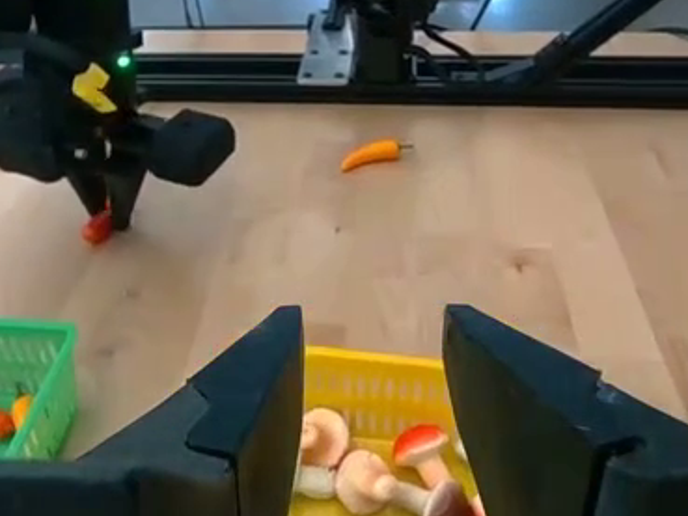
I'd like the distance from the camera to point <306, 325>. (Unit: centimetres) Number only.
38.3
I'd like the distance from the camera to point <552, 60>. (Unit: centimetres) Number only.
55.3
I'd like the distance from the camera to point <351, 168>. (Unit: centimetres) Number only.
50.7
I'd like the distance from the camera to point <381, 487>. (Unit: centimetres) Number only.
27.2
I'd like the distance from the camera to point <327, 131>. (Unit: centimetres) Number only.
55.3
